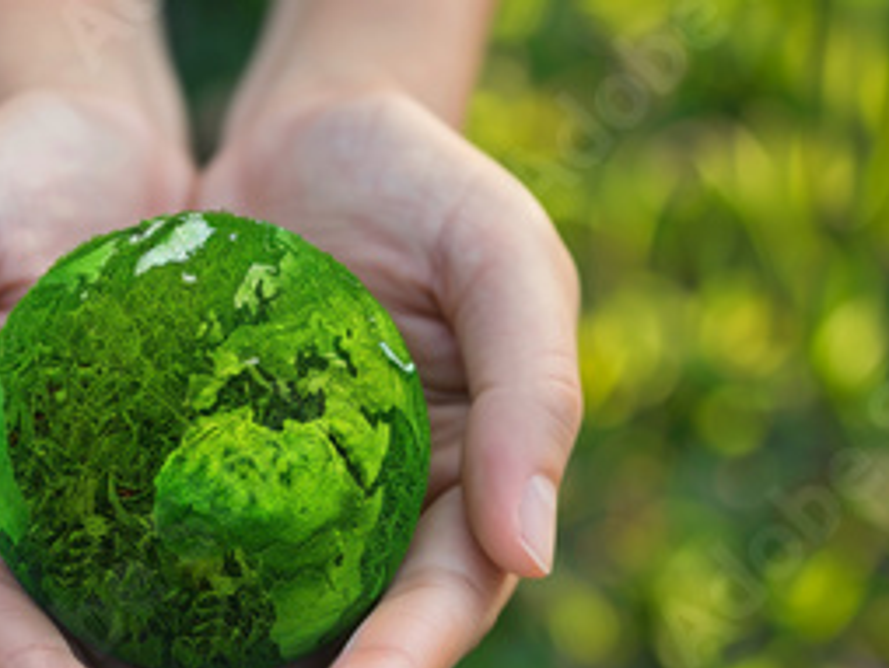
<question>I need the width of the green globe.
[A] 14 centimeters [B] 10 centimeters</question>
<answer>B</answer>
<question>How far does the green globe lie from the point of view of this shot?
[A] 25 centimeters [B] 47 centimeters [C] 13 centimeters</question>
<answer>B</answer>
